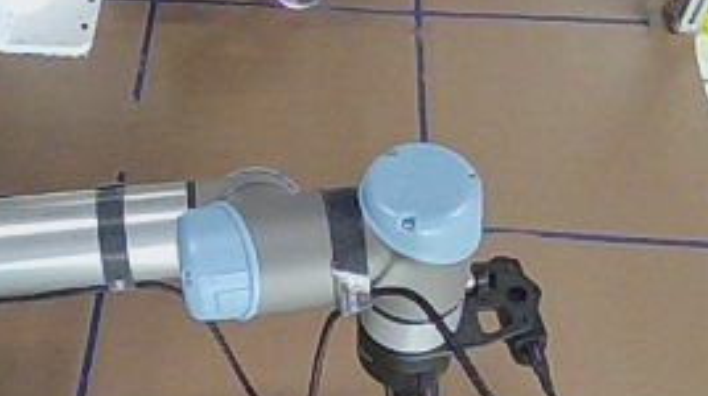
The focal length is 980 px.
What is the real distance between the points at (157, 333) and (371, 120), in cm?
43.5
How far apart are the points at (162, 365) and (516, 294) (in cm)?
50.6
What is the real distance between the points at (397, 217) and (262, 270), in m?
0.09
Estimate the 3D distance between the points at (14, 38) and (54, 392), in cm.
56.6
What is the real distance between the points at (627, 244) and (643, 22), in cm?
41.5
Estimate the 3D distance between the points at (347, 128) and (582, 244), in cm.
34.3
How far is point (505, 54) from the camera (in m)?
1.41
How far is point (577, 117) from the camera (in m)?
1.34
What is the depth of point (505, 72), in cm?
139.3
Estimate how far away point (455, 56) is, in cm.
140.9
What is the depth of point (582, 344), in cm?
114.2
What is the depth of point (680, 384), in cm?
111.1
